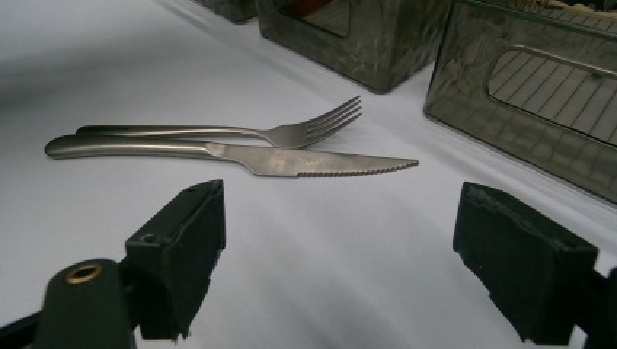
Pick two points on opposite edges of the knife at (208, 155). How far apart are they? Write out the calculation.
Actual size ~ 21.6 cm
Opposite edges: (49, 143), (392, 171)
Size in the image = sqrt((392 - 49)**2 + (171 - 143)**2) = 344 px
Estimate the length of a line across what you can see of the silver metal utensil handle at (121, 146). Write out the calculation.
Actual size ~ 10.2 cm
Opposite edges: (47, 146), (204, 147)
Size in the image = sqrt((204 - 47)**2 + (147 - 146)**2) = 157 px
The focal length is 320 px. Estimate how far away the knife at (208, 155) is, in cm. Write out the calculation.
Depth = focal length * actual size / size in the image = 320 * 21.6 / 344 = 20.1 cm
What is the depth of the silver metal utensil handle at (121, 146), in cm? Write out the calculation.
Depth = focal length * actual size / size in the image = 320 * 10.2 / 157 = 20.8 cm
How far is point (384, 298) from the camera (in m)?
0.13
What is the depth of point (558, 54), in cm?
14.4
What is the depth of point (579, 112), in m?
0.21
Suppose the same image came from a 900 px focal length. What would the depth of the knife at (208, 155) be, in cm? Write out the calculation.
Depth = focal length * actual size / size in the image = 900 * 21.6 / 344 = 56.5 cm
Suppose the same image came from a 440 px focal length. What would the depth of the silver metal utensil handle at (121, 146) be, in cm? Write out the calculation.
Depth = focal length * actual size / size in the image = 440 * 10.2 / 157 = 28.6 cm
